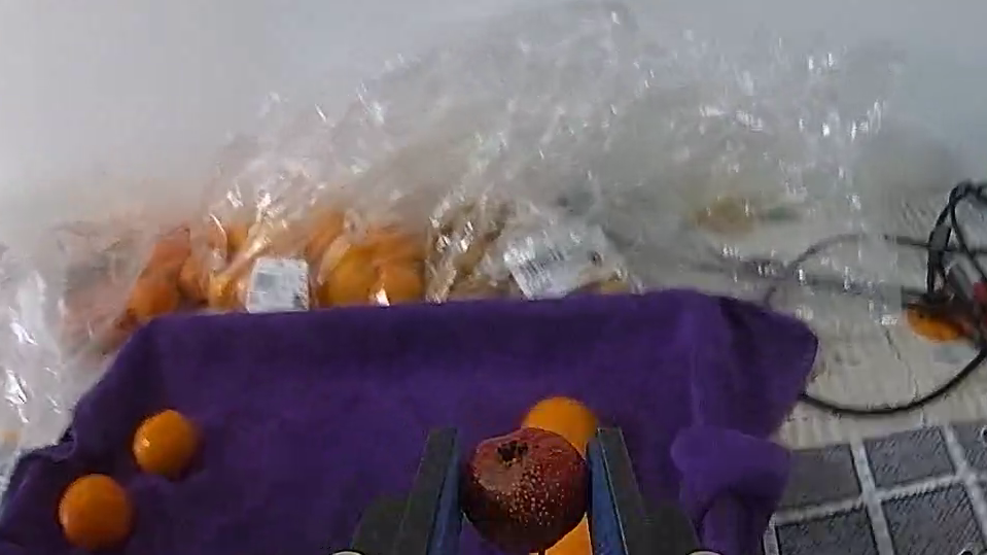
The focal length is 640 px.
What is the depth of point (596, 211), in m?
0.332
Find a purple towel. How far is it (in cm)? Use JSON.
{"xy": [315, 410], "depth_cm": 30.5}
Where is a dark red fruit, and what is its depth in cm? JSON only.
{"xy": [526, 479], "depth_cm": 10.5}
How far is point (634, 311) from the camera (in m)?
0.282
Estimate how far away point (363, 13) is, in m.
0.387
